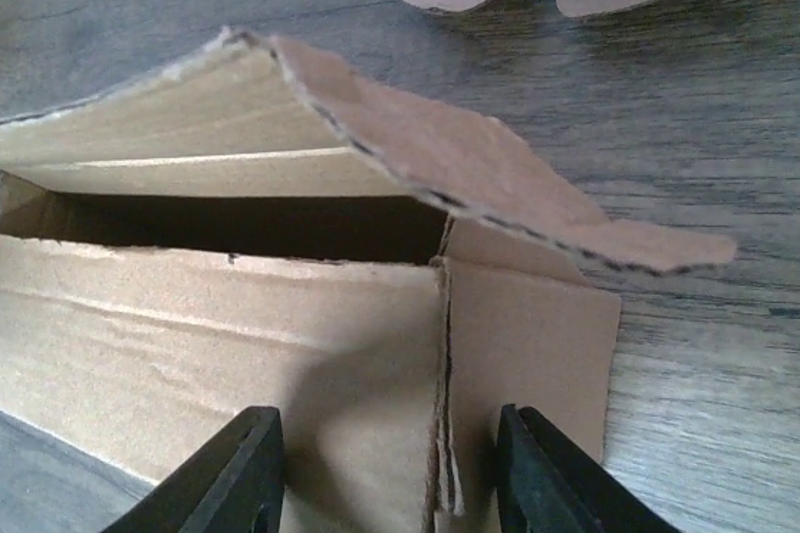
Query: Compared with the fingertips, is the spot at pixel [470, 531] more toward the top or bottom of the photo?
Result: bottom
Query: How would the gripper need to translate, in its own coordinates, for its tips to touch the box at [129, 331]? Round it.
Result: left: 0.06 m; up: 0.00 m; forward: 0.03 m
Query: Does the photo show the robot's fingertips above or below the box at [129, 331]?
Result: below
